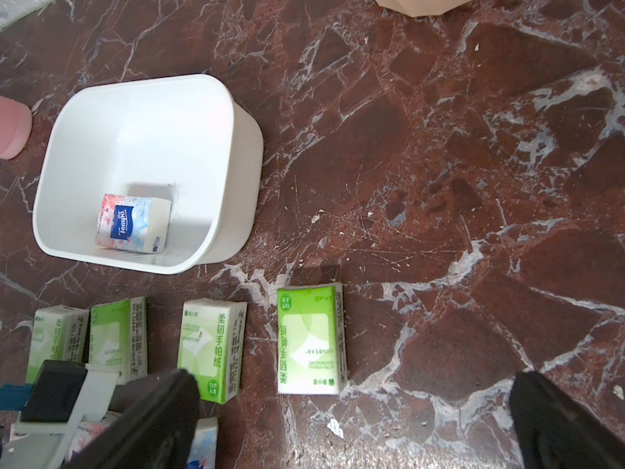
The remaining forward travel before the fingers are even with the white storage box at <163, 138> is 30.7 centimeters.
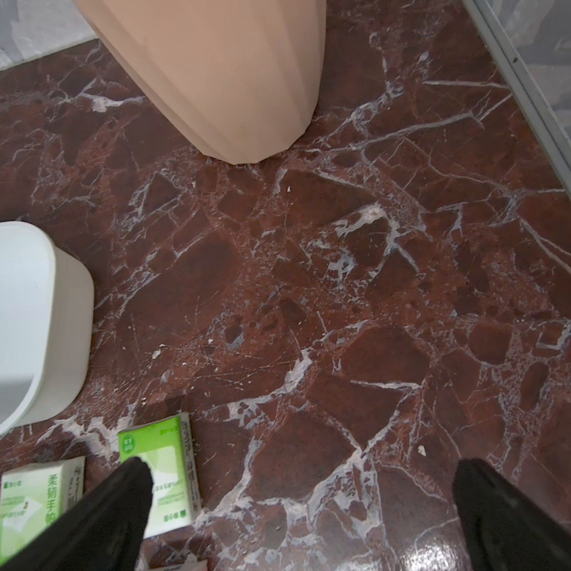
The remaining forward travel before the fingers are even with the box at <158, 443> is 11.0 centimeters.
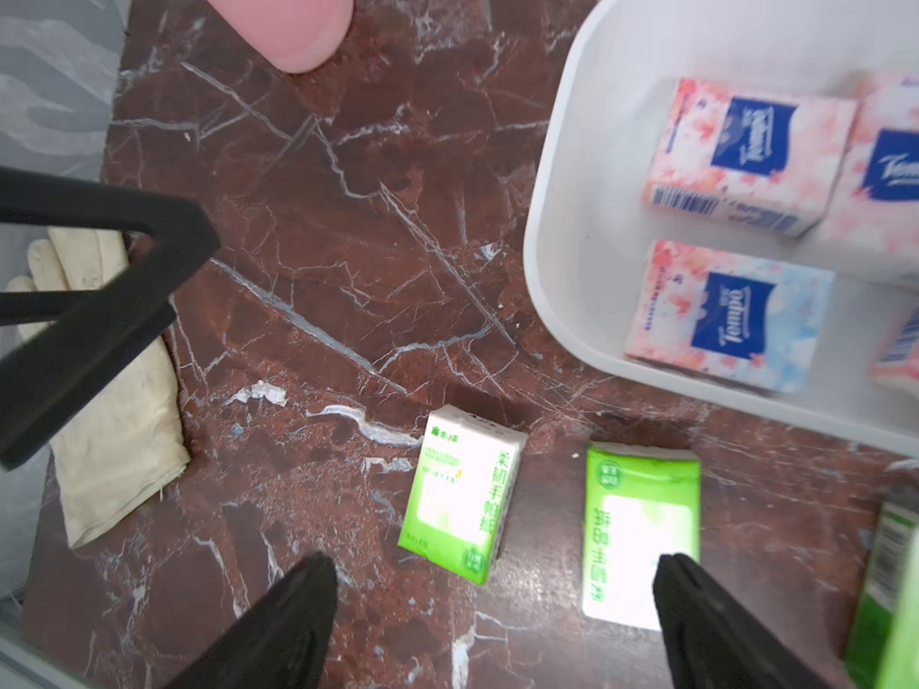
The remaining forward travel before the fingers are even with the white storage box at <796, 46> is 15.4 centimeters.
